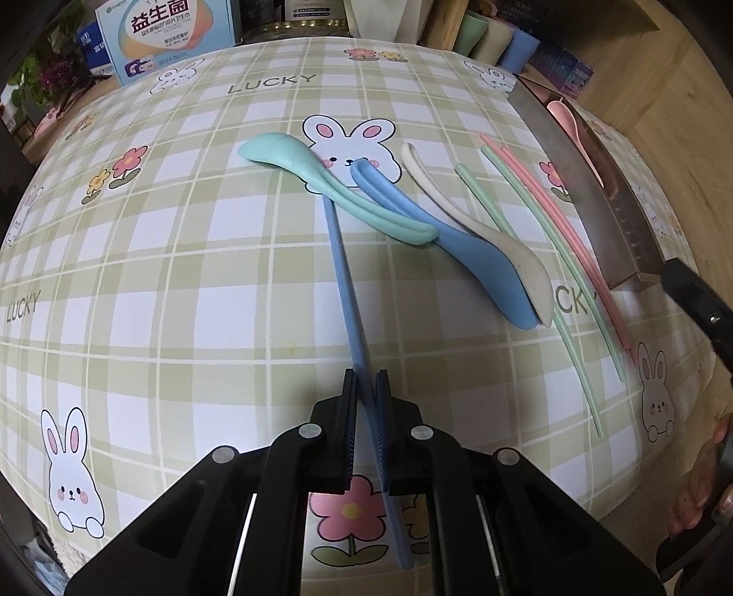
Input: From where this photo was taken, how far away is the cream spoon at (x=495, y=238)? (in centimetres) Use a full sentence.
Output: From where the picture was taken, the cream spoon at (x=495, y=238) is about 14.7 centimeters away.
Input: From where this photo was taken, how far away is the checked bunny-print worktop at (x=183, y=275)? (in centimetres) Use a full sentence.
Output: From where the picture was taken, the checked bunny-print worktop at (x=183, y=275) is about 13.8 centimeters away.
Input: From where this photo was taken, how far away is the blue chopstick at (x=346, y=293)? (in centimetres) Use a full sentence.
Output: From where the picture was taken, the blue chopstick at (x=346, y=293) is about 14.5 centimeters away.
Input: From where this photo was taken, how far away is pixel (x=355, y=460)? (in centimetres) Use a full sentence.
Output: From where the picture was taken, pixel (x=355, y=460) is about 11.9 centimeters away.
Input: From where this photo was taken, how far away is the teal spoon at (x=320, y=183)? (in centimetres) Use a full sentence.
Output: From where the picture was taken, the teal spoon at (x=320, y=183) is about 15.8 centimeters away.
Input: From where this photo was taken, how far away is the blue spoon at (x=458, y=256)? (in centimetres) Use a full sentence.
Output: From where the picture was taken, the blue spoon at (x=458, y=256) is about 15.2 centimeters away.
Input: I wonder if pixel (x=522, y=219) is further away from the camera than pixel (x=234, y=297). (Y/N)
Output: Y
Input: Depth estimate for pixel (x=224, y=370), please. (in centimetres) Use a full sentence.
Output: Along the camera's viewing axis, pixel (x=224, y=370) is 12.5 centimeters out.
